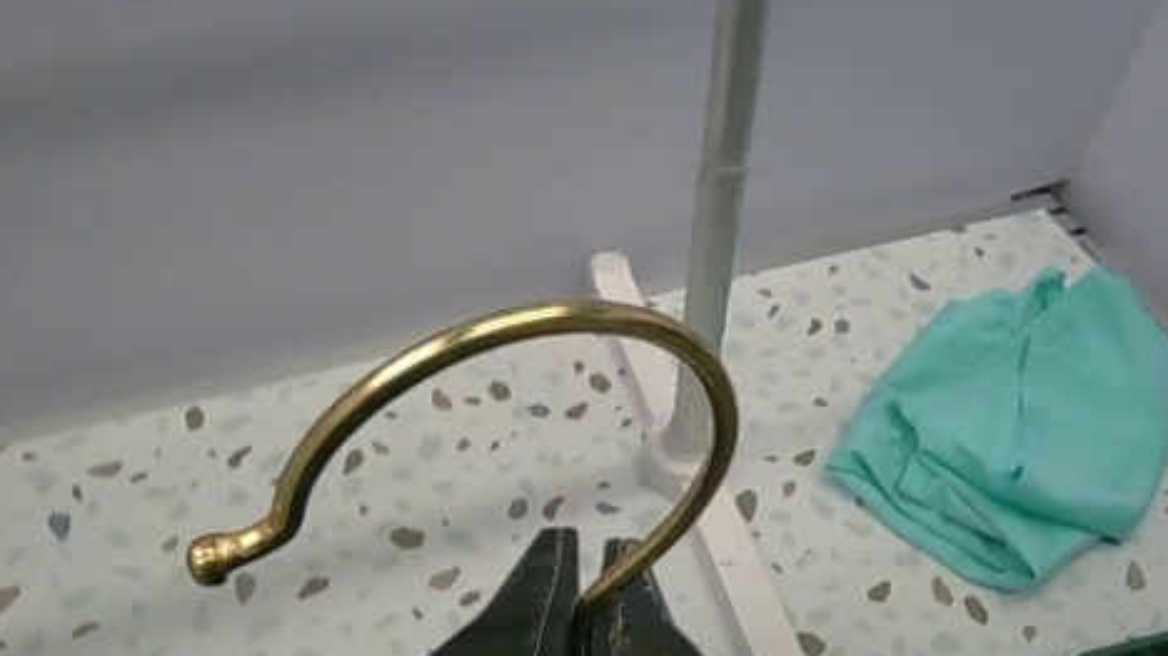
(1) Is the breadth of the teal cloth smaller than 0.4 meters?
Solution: yes
